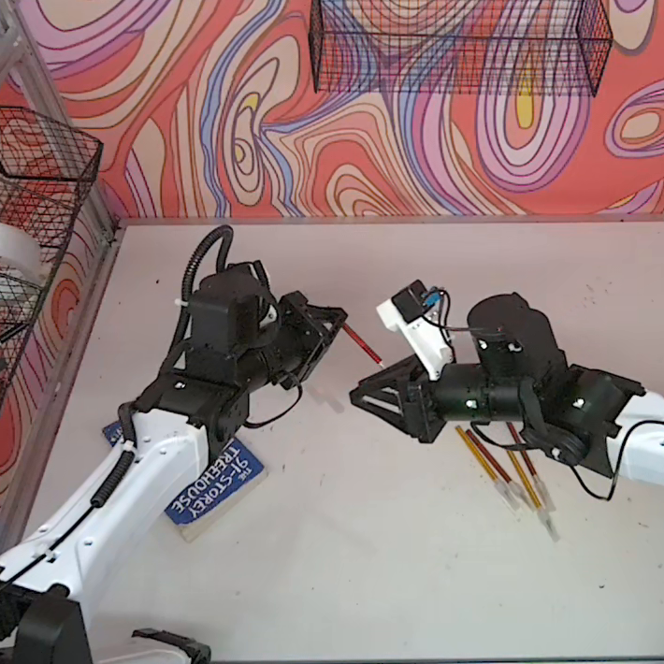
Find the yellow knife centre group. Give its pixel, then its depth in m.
(504, 491), 0.903 m
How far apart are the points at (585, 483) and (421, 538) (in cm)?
23.2
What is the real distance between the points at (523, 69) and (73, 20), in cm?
65.5
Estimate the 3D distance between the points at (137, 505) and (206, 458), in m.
0.092
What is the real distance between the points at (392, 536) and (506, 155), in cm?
64.7
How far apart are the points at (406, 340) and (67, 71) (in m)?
0.729
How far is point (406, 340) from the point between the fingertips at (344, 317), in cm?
17.7
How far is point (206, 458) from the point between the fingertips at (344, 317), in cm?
27.9
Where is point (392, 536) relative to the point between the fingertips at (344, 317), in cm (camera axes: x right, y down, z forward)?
5.6, 28.6, 6.3
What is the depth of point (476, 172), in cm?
120.0
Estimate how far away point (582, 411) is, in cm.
58.2
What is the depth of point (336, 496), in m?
0.908
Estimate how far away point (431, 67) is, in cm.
105.1
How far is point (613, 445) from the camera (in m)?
0.552
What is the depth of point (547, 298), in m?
1.122
